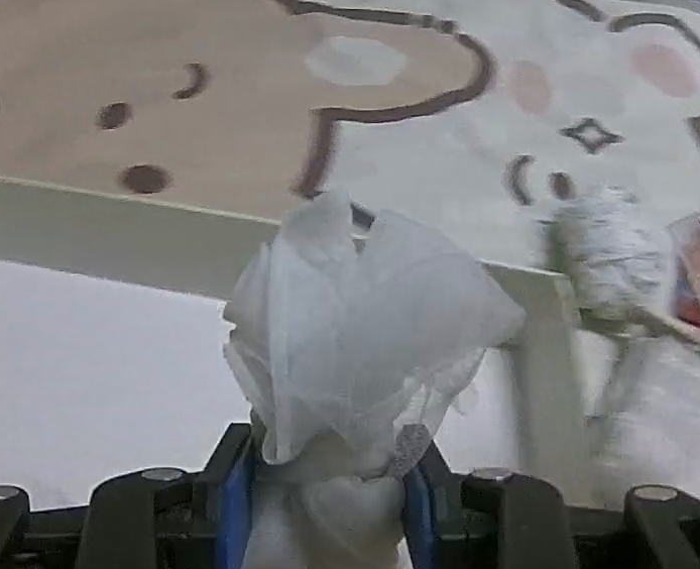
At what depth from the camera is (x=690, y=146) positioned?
1.471 ft

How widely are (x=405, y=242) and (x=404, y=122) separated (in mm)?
320

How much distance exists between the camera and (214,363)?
315 millimetres

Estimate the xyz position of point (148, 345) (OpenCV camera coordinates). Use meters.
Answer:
(-0.086, 0.026, 0.315)

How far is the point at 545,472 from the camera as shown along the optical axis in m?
0.29

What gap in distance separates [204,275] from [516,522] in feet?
0.82

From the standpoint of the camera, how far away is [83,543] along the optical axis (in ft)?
0.28

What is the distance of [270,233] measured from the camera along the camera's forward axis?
308 mm

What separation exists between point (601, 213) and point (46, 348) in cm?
27.1

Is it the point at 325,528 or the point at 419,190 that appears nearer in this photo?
the point at 325,528

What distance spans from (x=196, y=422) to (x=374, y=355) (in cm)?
18.7

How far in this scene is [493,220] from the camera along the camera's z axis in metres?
0.40

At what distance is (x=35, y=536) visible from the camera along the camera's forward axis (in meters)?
0.09

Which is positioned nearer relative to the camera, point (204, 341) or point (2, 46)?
point (204, 341)

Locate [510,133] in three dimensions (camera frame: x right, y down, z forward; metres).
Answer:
(0.098, -0.091, 0.447)

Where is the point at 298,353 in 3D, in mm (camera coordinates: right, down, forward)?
(-9, 12, 125)

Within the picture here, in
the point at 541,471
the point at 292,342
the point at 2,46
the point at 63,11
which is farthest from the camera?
the point at 63,11

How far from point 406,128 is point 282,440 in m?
0.34

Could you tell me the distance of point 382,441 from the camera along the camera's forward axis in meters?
0.13

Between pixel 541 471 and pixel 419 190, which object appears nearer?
pixel 541 471

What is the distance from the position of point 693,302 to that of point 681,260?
38 millimetres

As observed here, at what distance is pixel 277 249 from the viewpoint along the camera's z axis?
132 millimetres

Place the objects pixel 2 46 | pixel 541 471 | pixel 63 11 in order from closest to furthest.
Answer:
pixel 541 471
pixel 2 46
pixel 63 11
